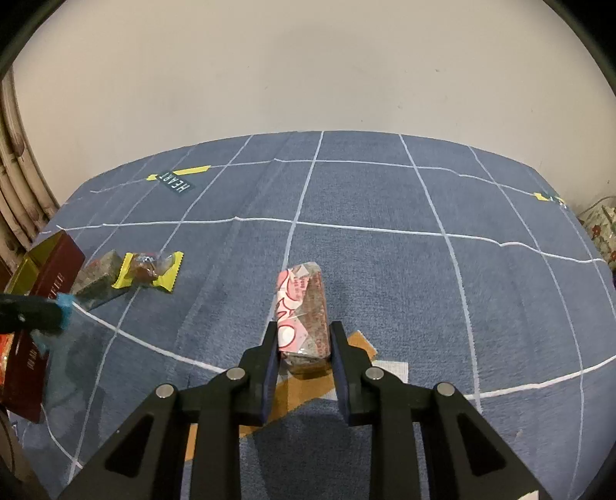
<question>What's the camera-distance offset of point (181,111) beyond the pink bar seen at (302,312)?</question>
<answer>238 mm more distance.</answer>
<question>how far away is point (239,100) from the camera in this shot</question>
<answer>Depth: 324 mm.</answer>
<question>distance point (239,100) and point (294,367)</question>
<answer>approx 414 mm</answer>
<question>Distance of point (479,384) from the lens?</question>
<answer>It's 92 mm away.</answer>
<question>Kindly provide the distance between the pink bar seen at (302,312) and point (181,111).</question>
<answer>467 mm</answer>
